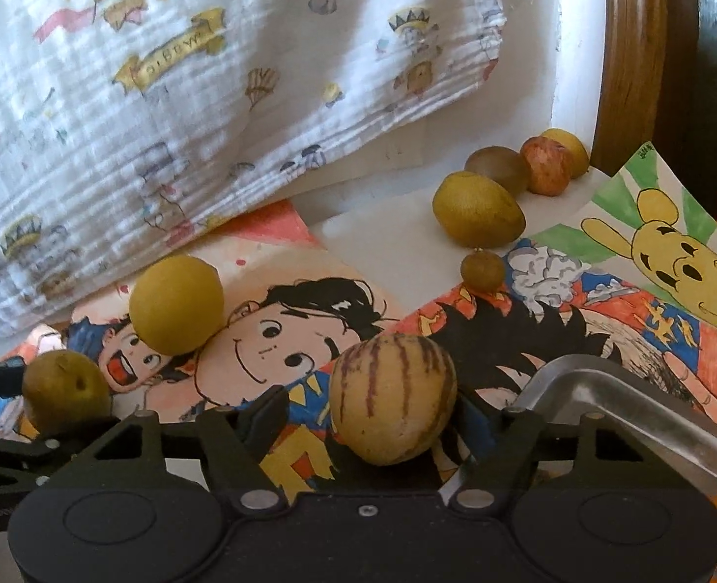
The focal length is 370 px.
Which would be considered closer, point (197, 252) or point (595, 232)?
point (197, 252)

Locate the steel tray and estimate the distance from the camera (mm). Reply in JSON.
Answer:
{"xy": [635, 399], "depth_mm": 146}

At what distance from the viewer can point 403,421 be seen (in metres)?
0.107

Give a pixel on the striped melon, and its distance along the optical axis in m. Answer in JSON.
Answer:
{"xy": [391, 399], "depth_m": 0.108}

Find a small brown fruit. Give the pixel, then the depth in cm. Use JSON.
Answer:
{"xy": [481, 271], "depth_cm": 22.3}

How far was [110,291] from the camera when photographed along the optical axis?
23.6cm

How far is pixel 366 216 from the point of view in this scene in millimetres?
316

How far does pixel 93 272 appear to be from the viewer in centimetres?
20.4

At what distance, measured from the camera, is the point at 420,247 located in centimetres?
27.7

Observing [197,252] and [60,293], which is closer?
[60,293]

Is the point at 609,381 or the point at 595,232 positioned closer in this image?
the point at 609,381

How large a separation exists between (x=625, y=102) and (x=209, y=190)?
43.9 centimetres

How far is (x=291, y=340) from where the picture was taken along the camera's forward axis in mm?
210

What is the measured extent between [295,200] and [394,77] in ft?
0.418

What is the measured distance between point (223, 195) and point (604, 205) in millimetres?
355

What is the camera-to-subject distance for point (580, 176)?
365 mm

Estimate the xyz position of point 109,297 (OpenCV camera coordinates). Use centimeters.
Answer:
(-19.0, 0.3, 23.5)

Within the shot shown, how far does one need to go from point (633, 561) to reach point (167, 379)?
0.221m

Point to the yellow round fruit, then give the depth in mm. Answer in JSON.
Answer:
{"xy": [176, 305], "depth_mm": 182}

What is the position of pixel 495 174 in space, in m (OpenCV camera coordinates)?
(0.128, -0.111, 0.317)

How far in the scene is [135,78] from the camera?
155 mm
